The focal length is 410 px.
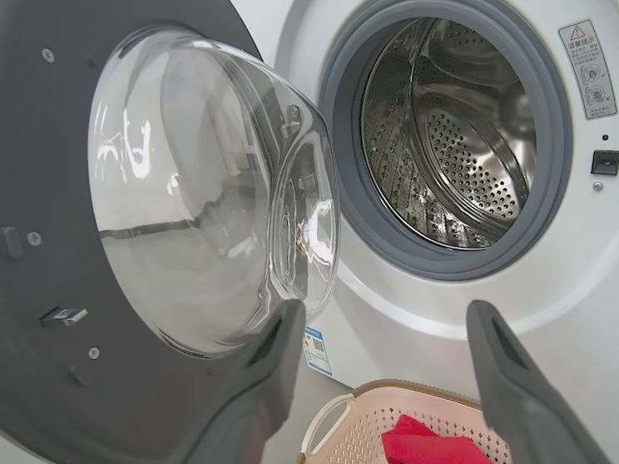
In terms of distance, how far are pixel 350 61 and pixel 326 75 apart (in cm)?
4.3

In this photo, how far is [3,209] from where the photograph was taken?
8.43 inches

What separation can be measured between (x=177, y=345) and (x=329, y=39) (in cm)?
38.2

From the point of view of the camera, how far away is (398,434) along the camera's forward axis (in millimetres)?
528

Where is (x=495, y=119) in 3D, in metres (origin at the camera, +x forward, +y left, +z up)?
(0.671, -0.320, 0.197)

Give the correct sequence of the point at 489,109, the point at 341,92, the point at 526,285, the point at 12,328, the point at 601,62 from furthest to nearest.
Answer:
1. the point at 489,109
2. the point at 341,92
3. the point at 526,285
4. the point at 601,62
5. the point at 12,328

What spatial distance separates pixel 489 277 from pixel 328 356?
0.378 m

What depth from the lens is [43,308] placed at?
0.228m

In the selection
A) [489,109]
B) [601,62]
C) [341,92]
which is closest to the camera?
[601,62]

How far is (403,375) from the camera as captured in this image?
1.980 ft

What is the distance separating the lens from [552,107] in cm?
33.8

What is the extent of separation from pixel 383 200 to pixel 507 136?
0.875 ft

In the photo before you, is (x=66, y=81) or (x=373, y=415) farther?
(x=373, y=415)

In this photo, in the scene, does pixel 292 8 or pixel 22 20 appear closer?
pixel 22 20

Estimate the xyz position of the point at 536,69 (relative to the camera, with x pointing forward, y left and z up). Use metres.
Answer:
(0.339, -0.201, 0.146)

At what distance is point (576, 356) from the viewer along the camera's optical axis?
1.268 feet

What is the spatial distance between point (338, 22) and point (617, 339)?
45.2 centimetres

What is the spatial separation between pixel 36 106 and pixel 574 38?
379mm

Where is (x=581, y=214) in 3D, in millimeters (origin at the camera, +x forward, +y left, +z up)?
(355, -258, 17)

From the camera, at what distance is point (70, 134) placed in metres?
0.242

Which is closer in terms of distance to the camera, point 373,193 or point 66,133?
point 66,133

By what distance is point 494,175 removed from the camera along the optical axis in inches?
27.80

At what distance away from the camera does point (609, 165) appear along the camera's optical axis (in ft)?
1.058
